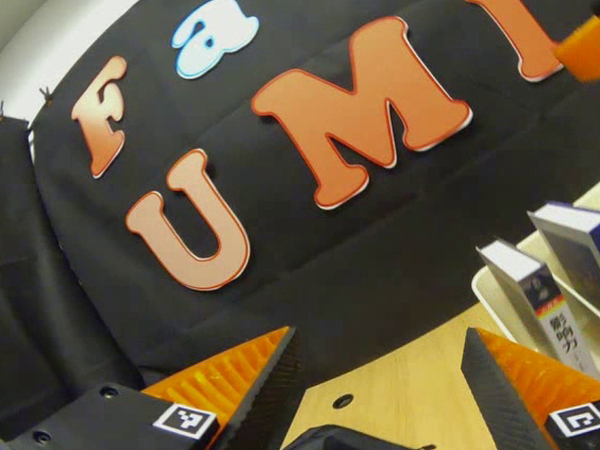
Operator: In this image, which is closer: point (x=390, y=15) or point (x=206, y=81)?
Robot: point (x=390, y=15)
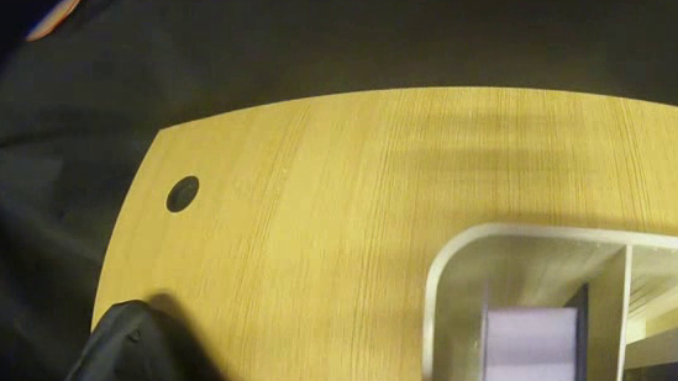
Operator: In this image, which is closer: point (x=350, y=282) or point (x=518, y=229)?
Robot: point (x=518, y=229)
